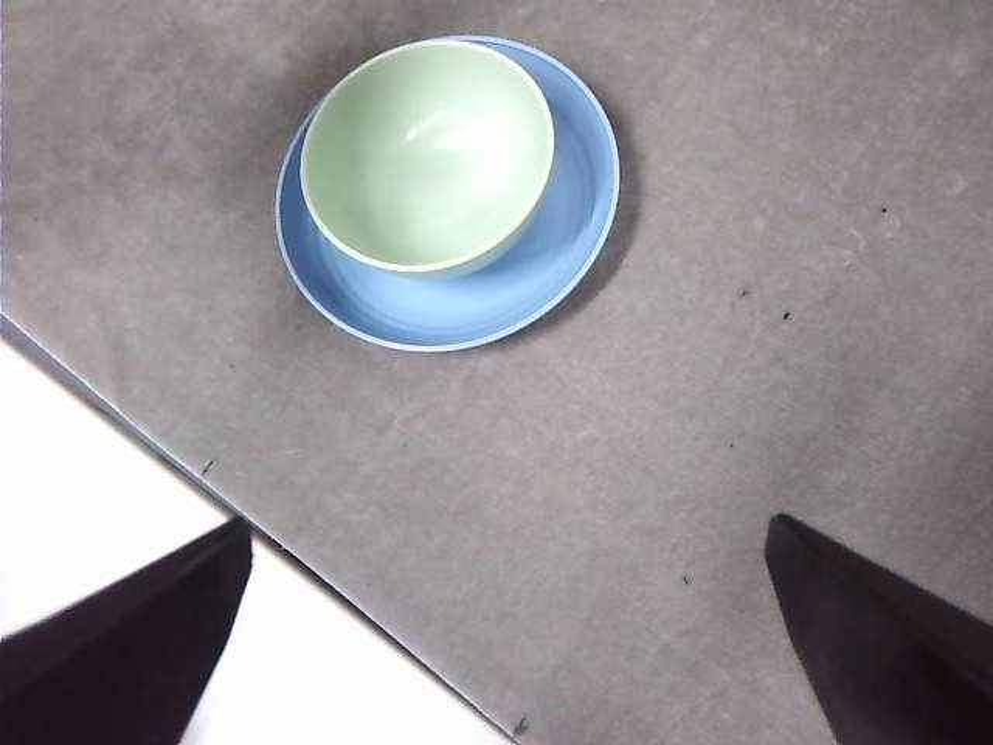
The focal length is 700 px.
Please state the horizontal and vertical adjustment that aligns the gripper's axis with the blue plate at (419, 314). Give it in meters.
Shift 0.054 m to the left and 0.048 m down.
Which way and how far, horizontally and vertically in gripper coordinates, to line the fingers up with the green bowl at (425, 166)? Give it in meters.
The sideways and vertical offset from the gripper's axis to the green bowl at (425, 166) is 0.052 m to the left and 0.032 m up.
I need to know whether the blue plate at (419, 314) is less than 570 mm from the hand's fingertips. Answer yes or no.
yes
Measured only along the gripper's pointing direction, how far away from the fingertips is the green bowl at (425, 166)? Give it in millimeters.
Around 351 mm to go.
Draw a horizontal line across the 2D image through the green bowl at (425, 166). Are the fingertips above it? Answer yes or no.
No.
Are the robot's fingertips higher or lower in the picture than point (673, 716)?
In the picture, the robot's fingertips appear higher than point (673, 716).
